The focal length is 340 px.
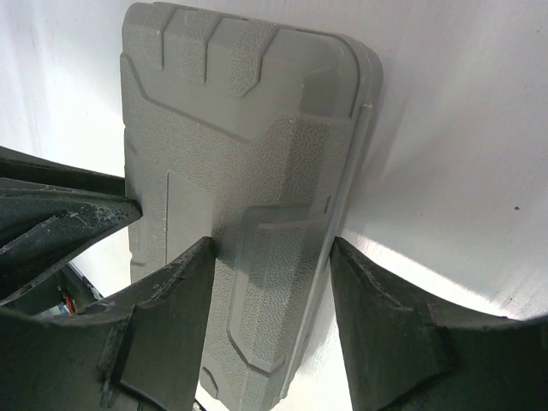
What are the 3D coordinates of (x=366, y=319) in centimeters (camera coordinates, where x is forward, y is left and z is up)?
(9.2, -2.5, -3.1)

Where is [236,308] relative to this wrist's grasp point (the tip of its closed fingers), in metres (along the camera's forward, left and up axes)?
(0.002, 0.016, -0.030)

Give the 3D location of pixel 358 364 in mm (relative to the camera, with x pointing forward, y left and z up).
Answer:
(100, -25, -48)

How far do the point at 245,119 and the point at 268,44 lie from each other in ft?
0.084

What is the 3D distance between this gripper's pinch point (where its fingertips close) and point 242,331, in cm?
4.4

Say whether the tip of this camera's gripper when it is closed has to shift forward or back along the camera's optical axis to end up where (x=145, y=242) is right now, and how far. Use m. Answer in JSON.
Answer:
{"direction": "forward", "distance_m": 0.039}

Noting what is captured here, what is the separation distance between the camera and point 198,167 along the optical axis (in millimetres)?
141

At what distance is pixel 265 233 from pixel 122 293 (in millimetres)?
56

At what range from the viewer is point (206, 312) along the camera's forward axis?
127 millimetres

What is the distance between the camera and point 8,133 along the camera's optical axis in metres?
0.447

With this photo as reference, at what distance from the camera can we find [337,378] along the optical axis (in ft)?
0.628

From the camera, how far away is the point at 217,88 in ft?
0.398

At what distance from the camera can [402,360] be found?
6.7cm

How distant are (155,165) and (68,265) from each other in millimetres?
370

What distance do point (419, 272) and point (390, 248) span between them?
0.015m

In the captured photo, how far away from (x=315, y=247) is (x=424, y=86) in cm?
7.2

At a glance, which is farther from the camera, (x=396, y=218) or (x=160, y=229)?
(x=160, y=229)

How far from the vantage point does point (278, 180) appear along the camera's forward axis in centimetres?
11.6

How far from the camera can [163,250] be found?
0.179 meters

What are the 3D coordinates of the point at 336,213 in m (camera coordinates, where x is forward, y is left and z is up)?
(0.133, -0.024, -0.003)

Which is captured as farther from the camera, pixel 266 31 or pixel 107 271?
pixel 107 271

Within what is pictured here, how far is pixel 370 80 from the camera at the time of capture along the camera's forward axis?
4.38 inches

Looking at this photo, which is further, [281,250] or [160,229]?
[160,229]

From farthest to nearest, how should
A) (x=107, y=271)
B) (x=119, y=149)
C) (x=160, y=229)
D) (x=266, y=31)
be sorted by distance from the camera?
(x=107, y=271), (x=119, y=149), (x=160, y=229), (x=266, y=31)

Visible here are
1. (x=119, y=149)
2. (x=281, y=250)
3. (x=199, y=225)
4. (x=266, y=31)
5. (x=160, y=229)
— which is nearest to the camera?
(x=266, y=31)

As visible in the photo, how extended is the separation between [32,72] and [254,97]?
34.3cm

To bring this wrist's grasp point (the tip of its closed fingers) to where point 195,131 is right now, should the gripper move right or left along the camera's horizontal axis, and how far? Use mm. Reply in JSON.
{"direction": "left", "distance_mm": 31}
